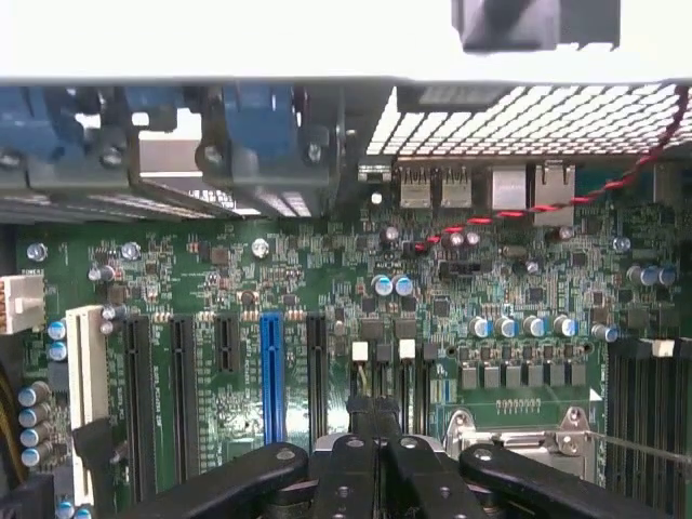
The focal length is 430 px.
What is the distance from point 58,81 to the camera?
0.152 ft

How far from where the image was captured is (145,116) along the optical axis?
8.5 cm

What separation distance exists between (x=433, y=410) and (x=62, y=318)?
178 mm

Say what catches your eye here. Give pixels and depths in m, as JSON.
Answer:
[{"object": "motherboard", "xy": [216, 280], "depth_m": 0.196}]

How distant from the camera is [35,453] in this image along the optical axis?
0.619ft

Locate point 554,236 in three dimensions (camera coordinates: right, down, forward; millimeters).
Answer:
(97, -13, 196)

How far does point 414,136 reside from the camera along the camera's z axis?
0.438 feet

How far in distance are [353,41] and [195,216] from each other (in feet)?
0.47

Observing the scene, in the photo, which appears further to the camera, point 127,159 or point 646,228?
point 646,228

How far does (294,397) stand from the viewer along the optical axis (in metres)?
0.20

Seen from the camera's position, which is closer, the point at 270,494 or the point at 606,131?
the point at 270,494

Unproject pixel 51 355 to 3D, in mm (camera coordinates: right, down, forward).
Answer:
(-130, 40, 186)

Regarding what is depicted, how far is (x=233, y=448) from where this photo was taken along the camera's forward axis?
0.655 ft

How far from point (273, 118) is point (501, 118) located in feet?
0.23

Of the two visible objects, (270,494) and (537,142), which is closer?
(270,494)

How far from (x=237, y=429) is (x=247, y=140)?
0.16m

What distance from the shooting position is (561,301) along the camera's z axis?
203 mm

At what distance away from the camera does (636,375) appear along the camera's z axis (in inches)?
8.02
